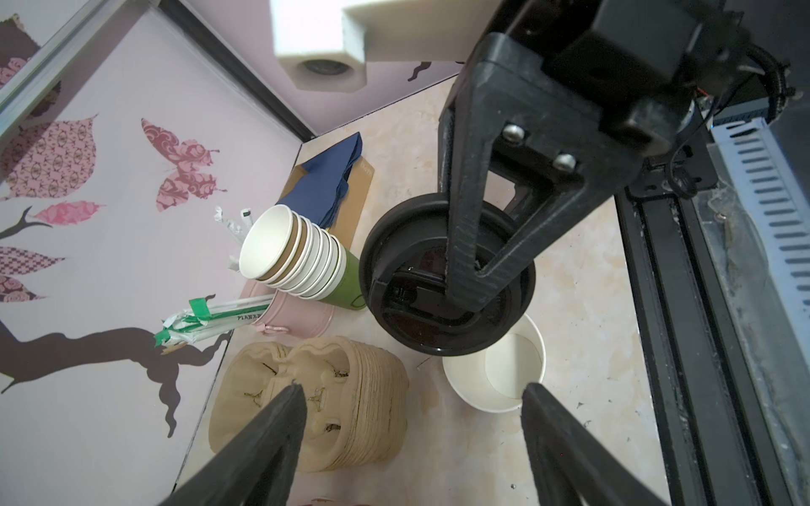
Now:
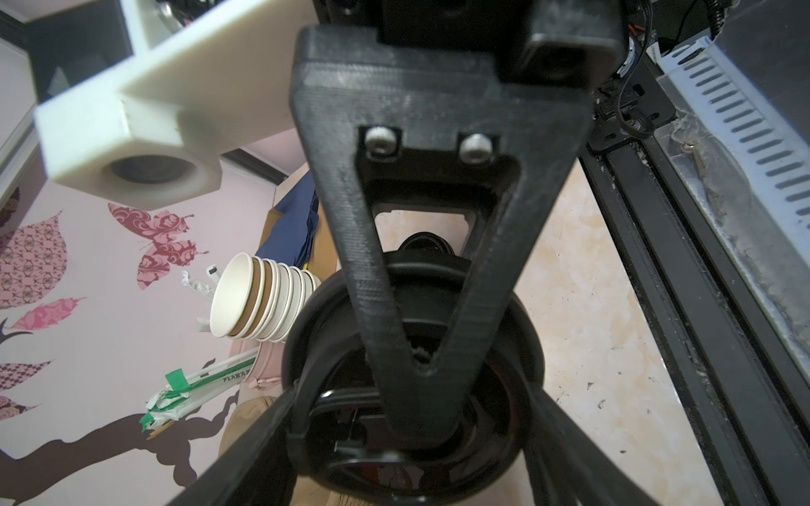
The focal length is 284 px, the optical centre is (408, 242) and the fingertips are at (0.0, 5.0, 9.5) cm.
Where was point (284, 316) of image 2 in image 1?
[311, 272]
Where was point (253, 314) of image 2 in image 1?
[285, 265]
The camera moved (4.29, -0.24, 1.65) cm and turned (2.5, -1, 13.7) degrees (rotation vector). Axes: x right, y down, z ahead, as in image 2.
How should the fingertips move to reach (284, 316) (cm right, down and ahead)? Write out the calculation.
Same point in image 1: (311, 272)
Lens distortion: small
With the camera's turn undone = (311, 272) rotated by (-2.5, 1, -13.7) degrees = (327, 306)
Shift in x = 327 - 284 = 43 px
Pixels from centre = 327 - 408 = -81 px
Depth = (focal length × move right - pixels from centre × move ahead) / shift = (284 × 4.29 - (-81) × 1.65) / 43 = (1218.36 - (-133.65)) / 43 = 1352.01 / 43 = 31.4 cm
Right of the camera ≈ -13.7 cm
Down from the camera ≈ 7.6 cm
Offset = (right, down, depth) - fingertips = (-13.7, 7.6, 31.4) - (0.0, 5.0, 9.5) = (-13.7, 2.6, 21.9) cm
Between the fingers? no
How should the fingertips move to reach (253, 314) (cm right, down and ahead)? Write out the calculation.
Same point in image 1: (285, 265)
Lens distortion: small
With the camera's turn undone = (285, 265) rotated by (-2.5, 1, -13.7) degrees = (300, 305)
Shift in x = 300 - 253 = 47 px
Pixels from centre = 300 - 408 = -108 px
Depth = (focal length × move right - pixels from centre × move ahead) / shift = (284 × 4.29 - (-108) × 1.65) / 47 = (1218.36 - (-178.2)) / 47 = 1396.56 / 47 = 29.7 cm
Right of the camera ≈ -16.2 cm
Down from the camera ≈ 7.1 cm
Offset = (right, down, depth) - fingertips = (-16.2, 7.1, 29.7) - (0.0, 5.0, 9.5) = (-16.2, 2.1, 20.2) cm
Between the fingers? no
